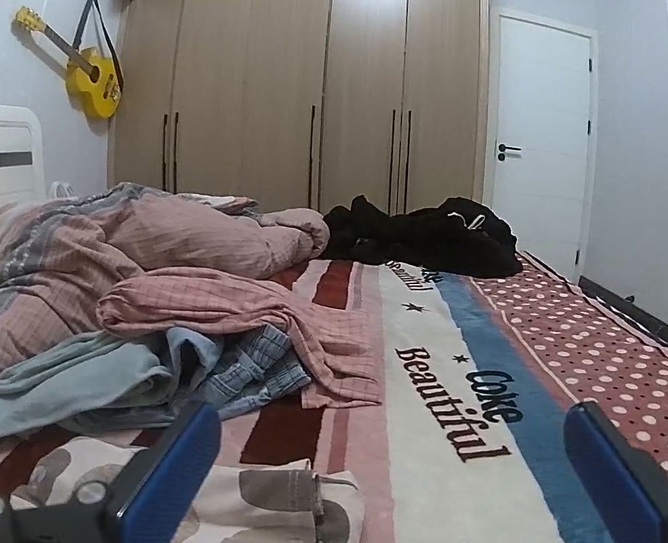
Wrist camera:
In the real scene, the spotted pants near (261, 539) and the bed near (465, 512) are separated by 18 cm, point to point.
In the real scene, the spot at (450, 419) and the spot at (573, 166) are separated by 283 cm, point to point.
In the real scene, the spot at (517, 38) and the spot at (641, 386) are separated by 278 cm, point to point.
